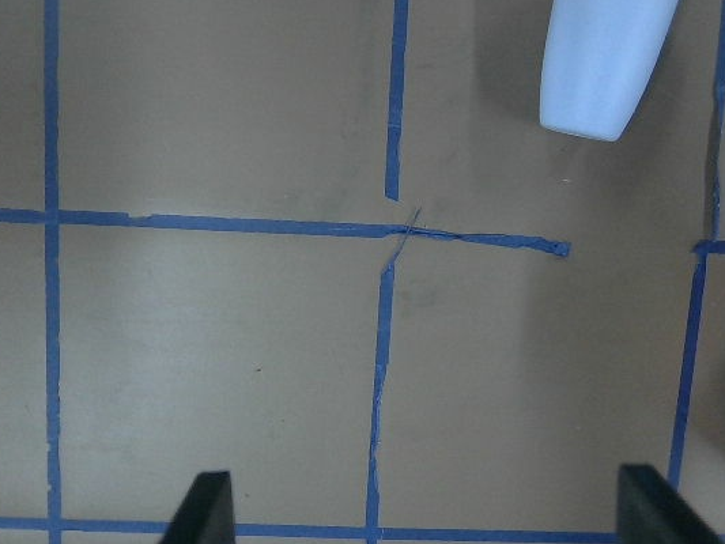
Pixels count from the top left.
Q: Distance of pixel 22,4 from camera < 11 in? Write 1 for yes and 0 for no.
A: 0
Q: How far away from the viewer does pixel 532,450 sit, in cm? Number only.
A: 48.8
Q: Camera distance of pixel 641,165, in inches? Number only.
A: 18.1
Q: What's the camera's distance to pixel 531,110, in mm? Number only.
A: 452
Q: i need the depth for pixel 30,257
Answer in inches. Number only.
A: 18.0
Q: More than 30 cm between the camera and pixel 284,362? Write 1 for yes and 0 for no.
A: 1
